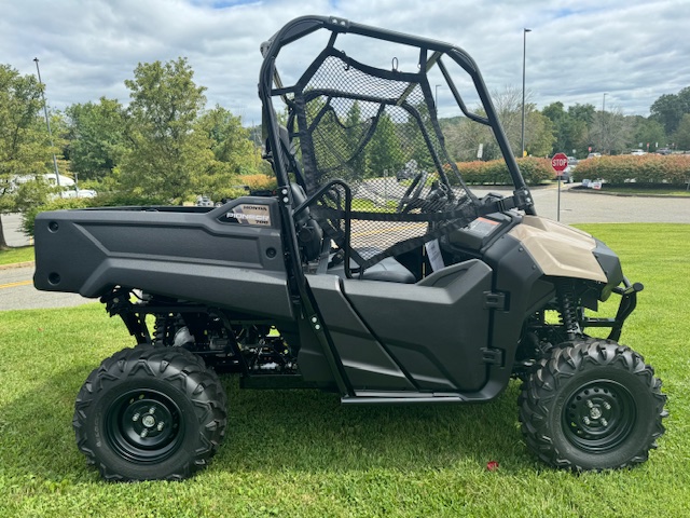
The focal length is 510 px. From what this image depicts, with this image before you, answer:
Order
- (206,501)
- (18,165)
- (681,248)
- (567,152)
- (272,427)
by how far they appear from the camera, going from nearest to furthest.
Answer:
1. (206,501)
2. (272,427)
3. (681,248)
4. (18,165)
5. (567,152)

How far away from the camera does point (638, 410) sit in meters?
2.86

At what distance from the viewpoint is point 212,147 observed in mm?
20641

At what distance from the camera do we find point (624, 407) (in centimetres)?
292

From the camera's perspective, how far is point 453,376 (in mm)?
2922

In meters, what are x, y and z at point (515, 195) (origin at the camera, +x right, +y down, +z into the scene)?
(0.95, -0.35, 2.84)

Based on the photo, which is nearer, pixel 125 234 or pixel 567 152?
pixel 125 234

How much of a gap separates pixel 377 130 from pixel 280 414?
204 cm

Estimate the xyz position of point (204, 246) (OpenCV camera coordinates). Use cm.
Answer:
(-77, -7, 282)

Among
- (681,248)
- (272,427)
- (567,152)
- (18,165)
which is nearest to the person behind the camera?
(272,427)

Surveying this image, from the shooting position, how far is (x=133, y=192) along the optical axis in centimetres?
1895

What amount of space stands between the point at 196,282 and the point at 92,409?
0.91m

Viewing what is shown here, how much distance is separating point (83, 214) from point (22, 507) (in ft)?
5.06

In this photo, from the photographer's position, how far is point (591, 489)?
2.68m

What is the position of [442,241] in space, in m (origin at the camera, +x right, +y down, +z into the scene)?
(0.64, -0.12, 3.39)

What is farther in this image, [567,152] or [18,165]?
[567,152]

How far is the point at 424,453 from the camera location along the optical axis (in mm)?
3055

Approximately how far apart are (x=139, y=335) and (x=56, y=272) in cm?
85

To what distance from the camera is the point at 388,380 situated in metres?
2.93

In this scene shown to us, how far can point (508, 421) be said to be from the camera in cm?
342

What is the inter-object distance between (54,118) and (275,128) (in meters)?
22.2

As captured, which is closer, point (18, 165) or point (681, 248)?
point (681, 248)

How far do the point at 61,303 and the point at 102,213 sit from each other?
5.92 meters
